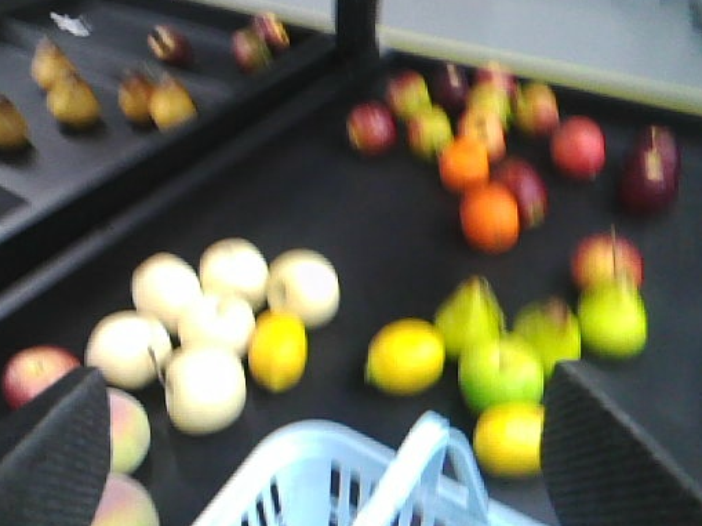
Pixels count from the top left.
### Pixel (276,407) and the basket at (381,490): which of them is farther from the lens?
Between the basket at (381,490) and pixel (276,407), the one that lies farther from the camera is pixel (276,407).

